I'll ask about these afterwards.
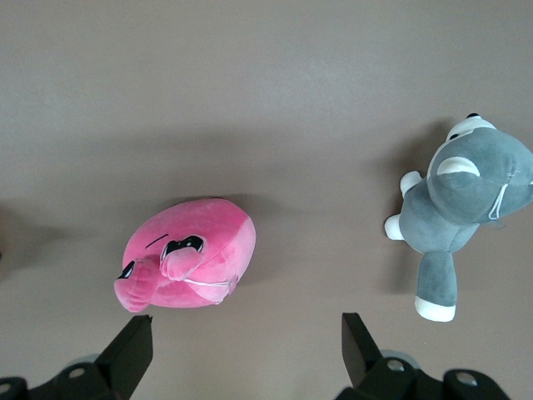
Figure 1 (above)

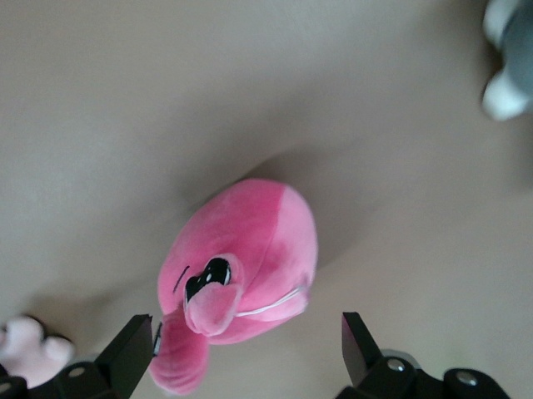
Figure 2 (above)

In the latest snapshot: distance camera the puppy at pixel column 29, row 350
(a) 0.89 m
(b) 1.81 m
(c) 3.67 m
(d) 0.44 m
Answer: (d) 0.44 m
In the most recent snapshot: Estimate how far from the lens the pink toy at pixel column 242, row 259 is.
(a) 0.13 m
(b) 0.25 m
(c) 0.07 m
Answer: (b) 0.25 m
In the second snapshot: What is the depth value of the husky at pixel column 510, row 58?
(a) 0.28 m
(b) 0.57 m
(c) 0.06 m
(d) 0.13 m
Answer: (a) 0.28 m
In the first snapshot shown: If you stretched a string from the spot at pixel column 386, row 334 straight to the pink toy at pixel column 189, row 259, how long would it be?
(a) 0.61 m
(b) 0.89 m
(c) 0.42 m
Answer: (c) 0.42 m
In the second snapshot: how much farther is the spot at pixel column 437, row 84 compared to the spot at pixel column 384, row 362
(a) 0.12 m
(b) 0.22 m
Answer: (b) 0.22 m
